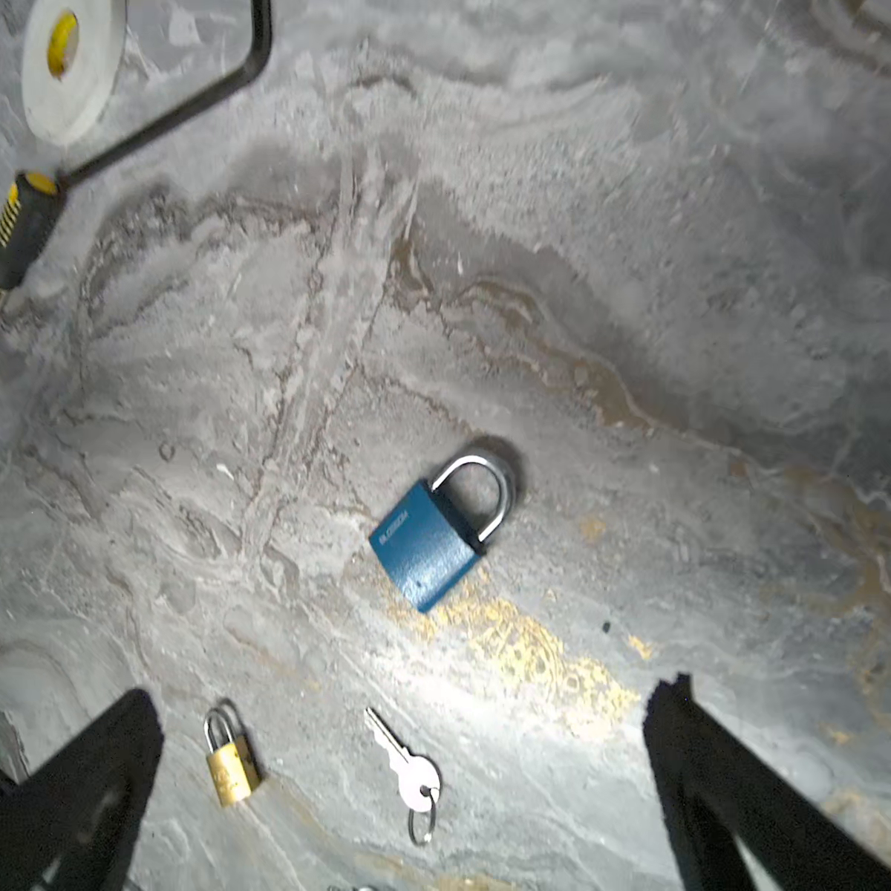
Q1. From the camera's view, to reach the blue padlock at 430,546, which way must the brass padlock at 232,762 travel horizontally?
A1. Right.

Q2. On screen, relative to the brass padlock at 232,762, is the blue padlock at 430,546 up or down?
A2. Up.

Q3. Moving 0.2 meters along the pointing direction, do the gripper's fingertips overshoot the blue padlock at 430,546? Reply YES or NO.
A3. YES.

Q4. From the blue padlock at 430,546, in which camera directions and by how much does the small key at 420,781 lie? Left/right, up/down, forward/back please. Use meters.
A4. 0.00 meters to the left, 0.09 meters down, 0.02 meters forward.

Q5. Along the gripper's pointing axis, does a displacement of 0.04 meters leave the fingertips short of the plane level with the brass padlock at 232,762? Reply YES or NO.
A5. YES.

